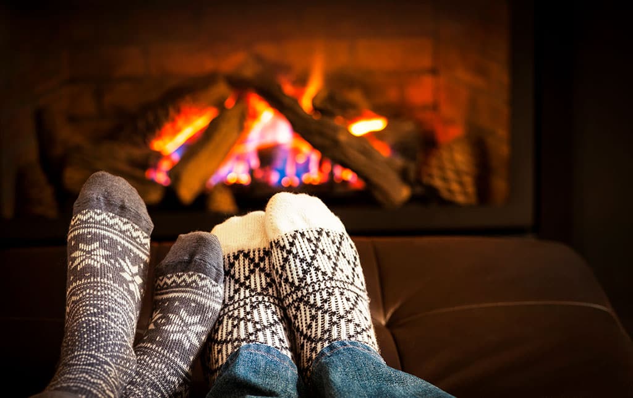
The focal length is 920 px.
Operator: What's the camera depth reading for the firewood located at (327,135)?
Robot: 163cm.
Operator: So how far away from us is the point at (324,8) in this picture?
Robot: 171cm.
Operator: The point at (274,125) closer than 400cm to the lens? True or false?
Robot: True.
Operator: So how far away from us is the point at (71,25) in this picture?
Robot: 171cm.
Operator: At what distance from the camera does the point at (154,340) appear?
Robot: 104cm.
